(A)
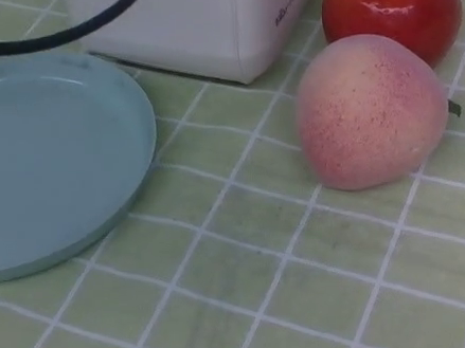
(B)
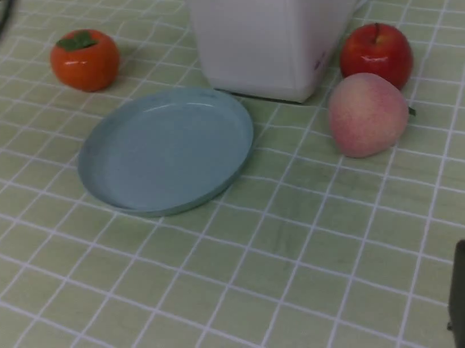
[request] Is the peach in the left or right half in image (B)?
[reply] right
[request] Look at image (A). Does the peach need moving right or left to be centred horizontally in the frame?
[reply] left
